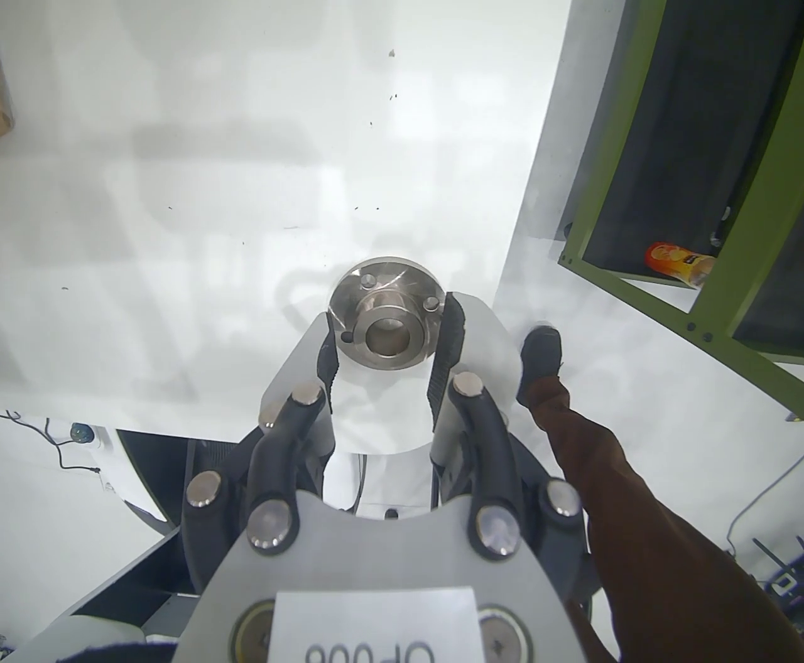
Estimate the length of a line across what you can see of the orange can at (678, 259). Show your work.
Physical size ≈ 6.2 cm
Opposite edges: (671, 277), (684, 248)
Size in the image = sqrt((684 - 671)^2 + (277 - 248)^2) = 32 px
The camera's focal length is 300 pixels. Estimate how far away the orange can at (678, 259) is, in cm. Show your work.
Depth = focal length * physical size / size in the image = 300 * 6.2 / 32 = 58.1 cm
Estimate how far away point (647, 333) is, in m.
0.875
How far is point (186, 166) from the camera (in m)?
0.118
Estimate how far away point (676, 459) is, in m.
1.131
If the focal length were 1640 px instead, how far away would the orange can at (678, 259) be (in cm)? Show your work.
Depth = focal length * physical size / size in the image = 1640 * 6.2 / 32 = 317.8 cm
